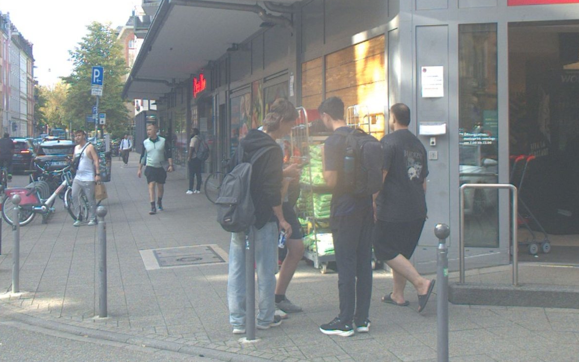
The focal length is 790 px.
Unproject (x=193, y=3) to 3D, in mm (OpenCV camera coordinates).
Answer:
(-1457, -2583, 11926)

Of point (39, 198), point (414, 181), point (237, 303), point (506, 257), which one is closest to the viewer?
point (237, 303)

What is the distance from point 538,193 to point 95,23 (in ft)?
233

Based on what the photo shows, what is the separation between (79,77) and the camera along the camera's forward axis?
2937 inches

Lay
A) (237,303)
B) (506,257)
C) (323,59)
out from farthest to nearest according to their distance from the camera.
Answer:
(323,59) > (506,257) > (237,303)

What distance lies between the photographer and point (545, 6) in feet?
26.1

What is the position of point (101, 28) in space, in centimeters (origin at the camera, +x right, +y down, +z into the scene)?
(-1865, -1437, 7681)

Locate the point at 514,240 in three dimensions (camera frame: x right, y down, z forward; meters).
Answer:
(2.40, 0.61, 8.75)

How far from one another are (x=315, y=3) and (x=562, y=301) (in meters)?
6.31

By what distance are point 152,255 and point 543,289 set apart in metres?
5.20

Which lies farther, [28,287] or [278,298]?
[28,287]

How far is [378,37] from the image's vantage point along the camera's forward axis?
29.6 feet

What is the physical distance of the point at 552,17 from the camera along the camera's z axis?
7915 millimetres

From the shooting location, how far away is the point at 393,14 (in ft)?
27.8

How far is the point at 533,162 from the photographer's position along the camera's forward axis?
10.7 meters

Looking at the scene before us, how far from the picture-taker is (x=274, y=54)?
1423 cm

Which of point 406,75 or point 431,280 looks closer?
point 431,280

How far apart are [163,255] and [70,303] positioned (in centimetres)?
282

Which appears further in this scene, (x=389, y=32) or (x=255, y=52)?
(x=255, y=52)

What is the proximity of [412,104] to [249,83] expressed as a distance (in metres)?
9.97

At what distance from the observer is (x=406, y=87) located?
8193 millimetres

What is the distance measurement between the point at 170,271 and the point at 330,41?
384 centimetres

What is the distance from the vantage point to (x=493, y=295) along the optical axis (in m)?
7.06
